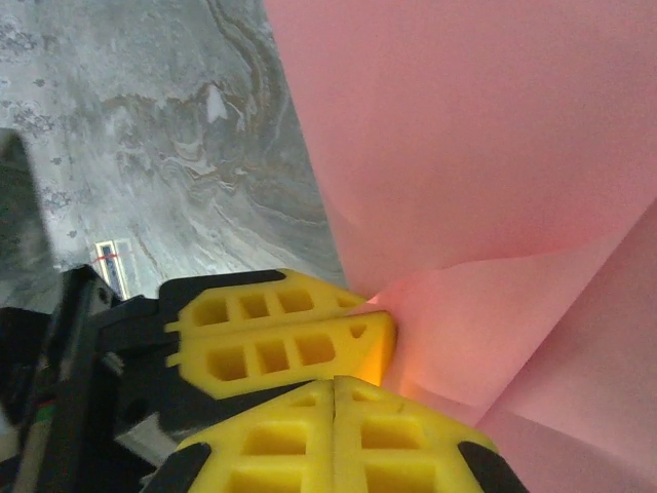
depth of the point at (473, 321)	0.106m
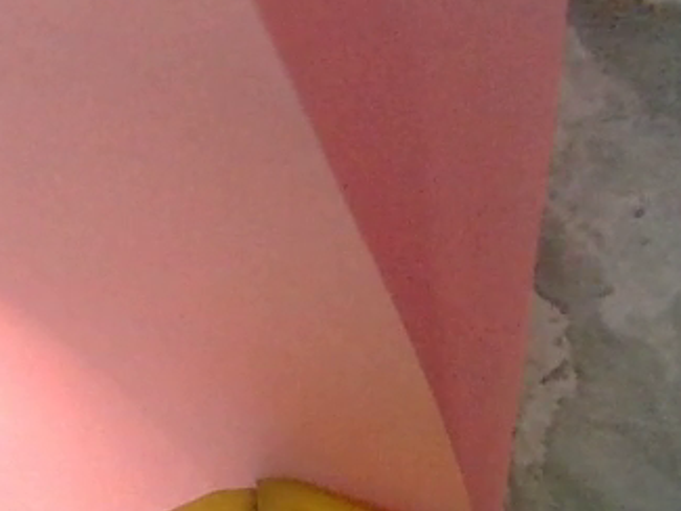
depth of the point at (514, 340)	0.077m
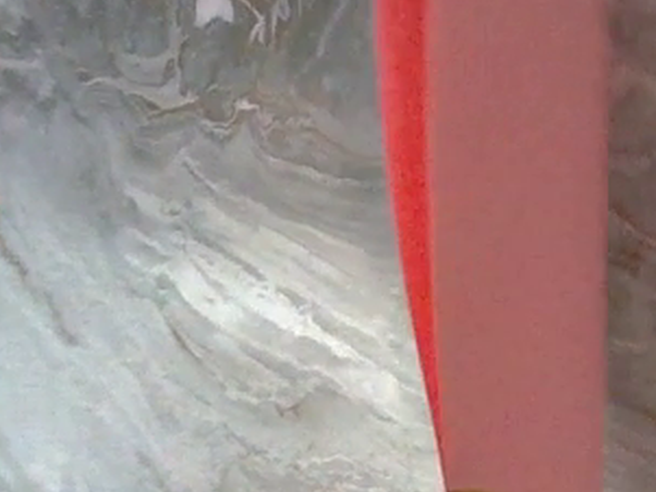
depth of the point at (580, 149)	0.167m
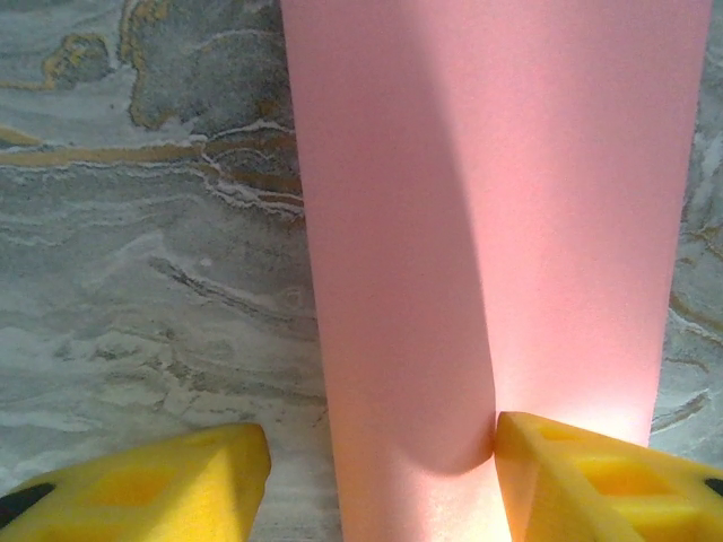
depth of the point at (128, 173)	0.071m
